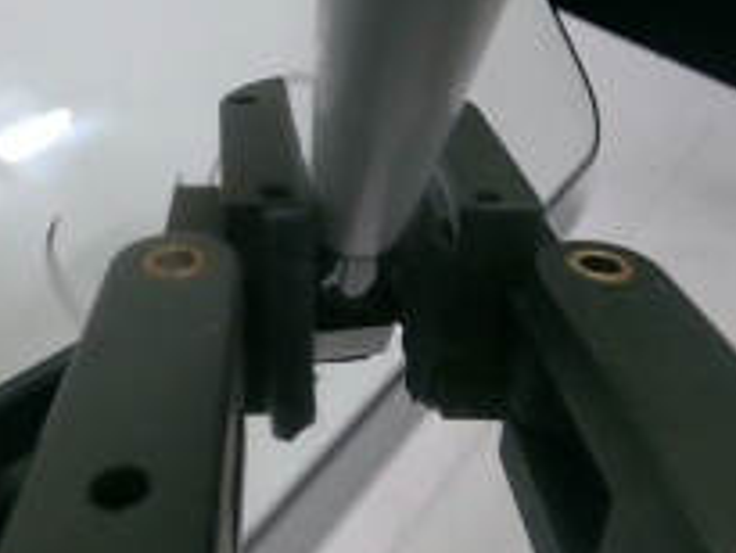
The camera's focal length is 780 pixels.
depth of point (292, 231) About 8 cm from the camera.
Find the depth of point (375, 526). Roughly 22 cm.
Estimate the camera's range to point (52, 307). Point (52, 307) sits about 15 cm away.
